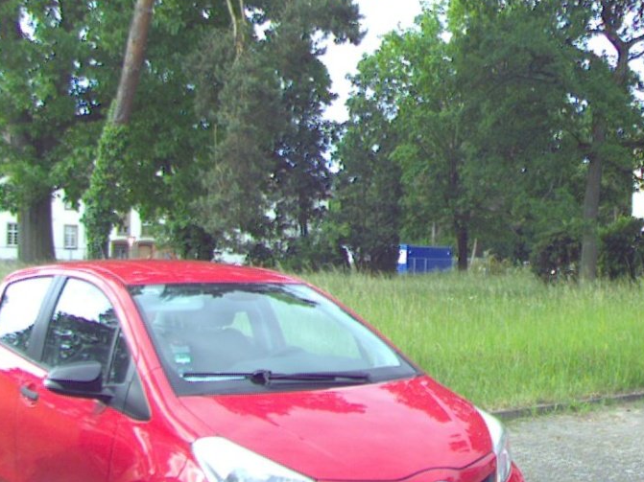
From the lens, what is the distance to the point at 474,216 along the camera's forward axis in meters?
56.5

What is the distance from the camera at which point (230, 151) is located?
81.3 feet

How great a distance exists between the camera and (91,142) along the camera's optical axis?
29.3 metres

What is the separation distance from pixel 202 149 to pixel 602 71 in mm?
15471

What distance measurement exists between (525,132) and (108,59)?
14.0m

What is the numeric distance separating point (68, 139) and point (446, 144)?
2794cm

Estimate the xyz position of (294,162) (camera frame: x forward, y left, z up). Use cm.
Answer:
(5910, 165, 463)

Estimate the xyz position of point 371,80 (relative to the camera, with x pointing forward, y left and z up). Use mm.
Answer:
(56365, -2985, 9123)

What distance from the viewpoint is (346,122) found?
184 ft

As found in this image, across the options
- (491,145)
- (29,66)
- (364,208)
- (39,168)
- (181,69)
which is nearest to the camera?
(181,69)

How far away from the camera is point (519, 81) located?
33164mm

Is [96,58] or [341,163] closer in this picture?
[96,58]

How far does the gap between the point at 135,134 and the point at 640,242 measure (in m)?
22.7

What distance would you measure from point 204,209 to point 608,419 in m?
17.5

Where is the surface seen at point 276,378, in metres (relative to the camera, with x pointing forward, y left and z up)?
(4.12, 0.19, -0.57)

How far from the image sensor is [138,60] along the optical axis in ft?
87.1

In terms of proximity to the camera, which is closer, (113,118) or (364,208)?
(113,118)

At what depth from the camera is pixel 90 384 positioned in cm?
488

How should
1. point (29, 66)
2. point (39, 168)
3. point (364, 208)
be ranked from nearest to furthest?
1. point (39, 168)
2. point (29, 66)
3. point (364, 208)

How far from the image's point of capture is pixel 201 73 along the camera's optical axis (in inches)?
1014

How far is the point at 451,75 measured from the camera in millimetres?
30747

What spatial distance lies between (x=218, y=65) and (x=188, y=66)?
80 centimetres

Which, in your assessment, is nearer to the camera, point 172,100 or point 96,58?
point 172,100
